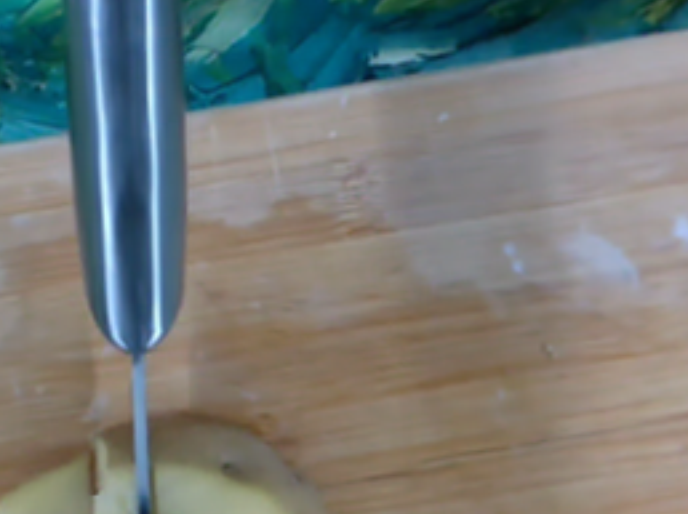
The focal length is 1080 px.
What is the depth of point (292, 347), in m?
0.278
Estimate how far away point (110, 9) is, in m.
0.134
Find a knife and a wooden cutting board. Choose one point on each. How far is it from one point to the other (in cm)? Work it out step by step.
Knife: at (126, 49), depth ~ 13.4 cm
Wooden cutting board: at (628, 342), depth ~ 27.8 cm
Offset in the image plane ~ 13.2 cm
Depth offset = 27.8 - 13.4 = 14.4 cm
Straight-line distance = sqrt(offset in the image plane**2 + depth offset**2) = sqrt(13.2**2 + 14.4**2) = 19.5 cm
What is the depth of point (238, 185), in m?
0.280
